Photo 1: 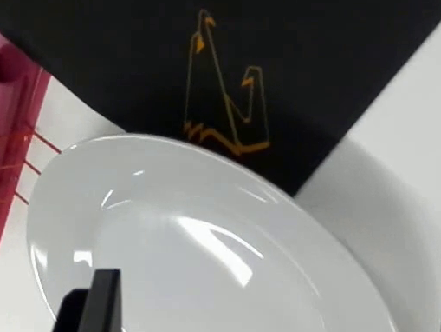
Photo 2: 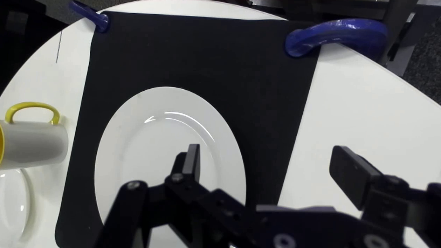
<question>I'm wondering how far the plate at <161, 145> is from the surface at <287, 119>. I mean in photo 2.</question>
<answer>~169 millimeters.</answer>
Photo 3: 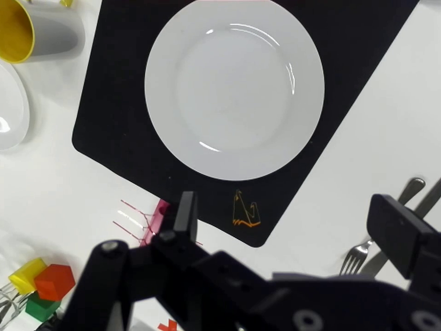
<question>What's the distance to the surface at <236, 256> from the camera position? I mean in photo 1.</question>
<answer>~316 millimeters.</answer>
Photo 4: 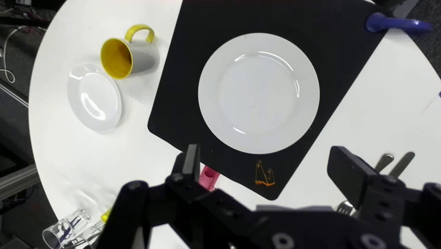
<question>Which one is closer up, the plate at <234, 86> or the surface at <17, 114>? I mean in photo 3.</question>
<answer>The plate at <234, 86>.</answer>
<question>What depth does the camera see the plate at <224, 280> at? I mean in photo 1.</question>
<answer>~329 millimeters.</answer>
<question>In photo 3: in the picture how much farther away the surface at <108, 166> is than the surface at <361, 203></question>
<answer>~96 millimeters.</answer>
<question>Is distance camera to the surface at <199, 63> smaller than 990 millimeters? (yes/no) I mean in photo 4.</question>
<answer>Yes.</answer>
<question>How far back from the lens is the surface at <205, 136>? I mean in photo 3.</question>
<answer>~459 millimeters.</answer>
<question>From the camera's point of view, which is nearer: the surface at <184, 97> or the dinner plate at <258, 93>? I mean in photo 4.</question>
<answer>The dinner plate at <258, 93>.</answer>
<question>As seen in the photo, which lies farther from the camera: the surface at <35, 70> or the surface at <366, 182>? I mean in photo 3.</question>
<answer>The surface at <35, 70>.</answer>
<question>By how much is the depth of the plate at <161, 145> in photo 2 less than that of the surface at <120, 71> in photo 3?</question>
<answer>149 millimeters.</answer>
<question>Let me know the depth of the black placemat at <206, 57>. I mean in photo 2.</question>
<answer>~311 millimeters.</answer>
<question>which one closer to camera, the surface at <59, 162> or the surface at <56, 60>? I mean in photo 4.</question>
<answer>The surface at <56, 60>.</answer>
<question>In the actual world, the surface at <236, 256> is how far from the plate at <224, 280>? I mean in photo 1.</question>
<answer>~21 millimeters.</answer>
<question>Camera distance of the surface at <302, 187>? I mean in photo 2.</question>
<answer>~253 millimeters.</answer>
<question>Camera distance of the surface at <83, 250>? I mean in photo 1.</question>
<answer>~379 millimeters.</answer>
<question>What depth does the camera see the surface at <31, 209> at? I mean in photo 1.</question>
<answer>~351 millimeters.</answer>
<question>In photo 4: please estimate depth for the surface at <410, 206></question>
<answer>~108 millimeters.</answer>
